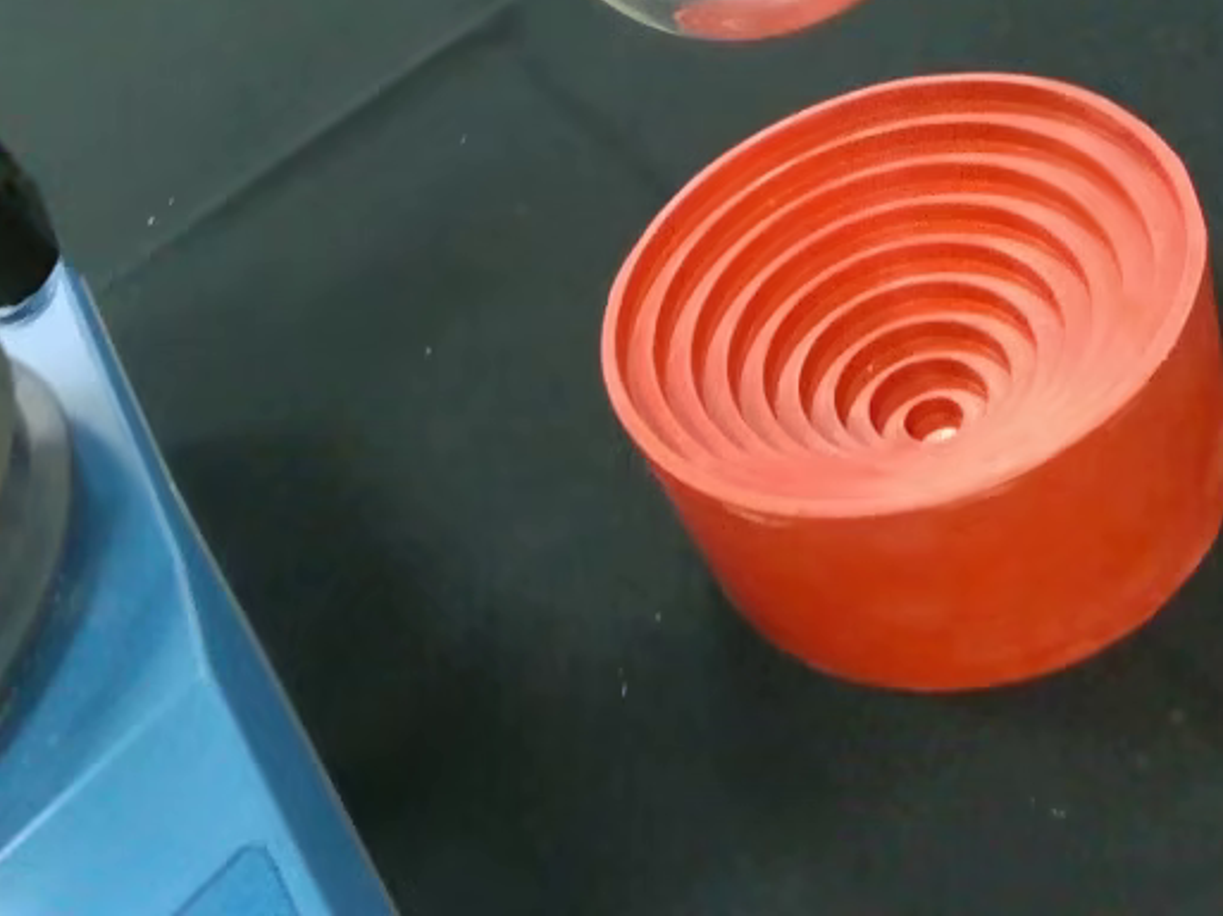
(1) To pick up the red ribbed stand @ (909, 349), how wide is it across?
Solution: approx. 8.8 cm
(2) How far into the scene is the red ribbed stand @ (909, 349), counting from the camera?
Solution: approx. 26.1 cm
